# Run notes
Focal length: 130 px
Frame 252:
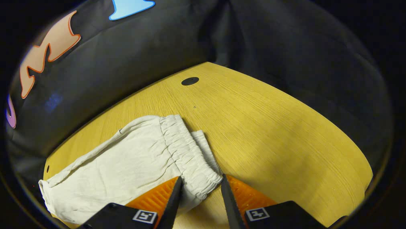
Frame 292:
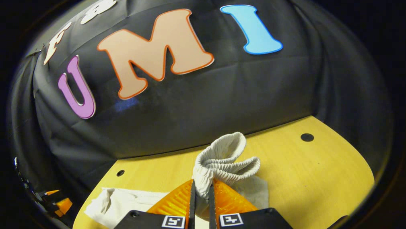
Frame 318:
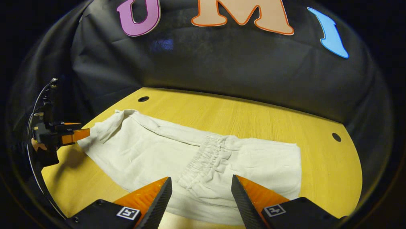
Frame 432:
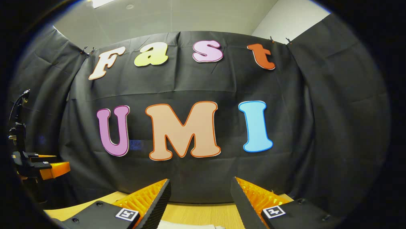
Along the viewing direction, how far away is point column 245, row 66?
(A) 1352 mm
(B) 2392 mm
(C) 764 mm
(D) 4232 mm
(C) 764 mm

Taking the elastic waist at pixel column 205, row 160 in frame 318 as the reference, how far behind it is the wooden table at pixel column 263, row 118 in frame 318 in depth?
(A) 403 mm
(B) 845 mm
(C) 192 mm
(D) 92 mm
(C) 192 mm

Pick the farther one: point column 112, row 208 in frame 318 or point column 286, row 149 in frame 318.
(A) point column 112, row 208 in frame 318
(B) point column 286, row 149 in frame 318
(B) point column 286, row 149 in frame 318

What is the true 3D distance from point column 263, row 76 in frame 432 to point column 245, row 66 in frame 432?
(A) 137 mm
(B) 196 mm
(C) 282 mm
(A) 137 mm

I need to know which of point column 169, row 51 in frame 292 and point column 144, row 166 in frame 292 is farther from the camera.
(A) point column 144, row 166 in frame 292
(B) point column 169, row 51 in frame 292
(A) point column 144, row 166 in frame 292

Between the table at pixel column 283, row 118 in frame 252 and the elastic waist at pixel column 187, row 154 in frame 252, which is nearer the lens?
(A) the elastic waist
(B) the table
(A) the elastic waist

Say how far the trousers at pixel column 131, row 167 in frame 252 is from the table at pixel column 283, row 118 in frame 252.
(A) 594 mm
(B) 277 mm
(B) 277 mm

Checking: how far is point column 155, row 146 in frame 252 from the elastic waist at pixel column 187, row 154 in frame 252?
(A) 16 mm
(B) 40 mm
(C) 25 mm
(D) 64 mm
(D) 64 mm

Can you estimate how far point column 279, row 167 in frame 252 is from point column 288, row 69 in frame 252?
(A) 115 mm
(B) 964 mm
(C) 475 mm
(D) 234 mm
(C) 475 mm

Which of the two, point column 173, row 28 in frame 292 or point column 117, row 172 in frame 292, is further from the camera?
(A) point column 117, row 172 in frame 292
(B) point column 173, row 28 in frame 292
(A) point column 117, row 172 in frame 292

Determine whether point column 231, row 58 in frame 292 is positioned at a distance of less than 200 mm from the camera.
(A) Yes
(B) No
(B) No

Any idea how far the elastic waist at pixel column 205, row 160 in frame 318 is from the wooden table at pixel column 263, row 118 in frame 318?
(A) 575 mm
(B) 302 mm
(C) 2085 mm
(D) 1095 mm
(B) 302 mm

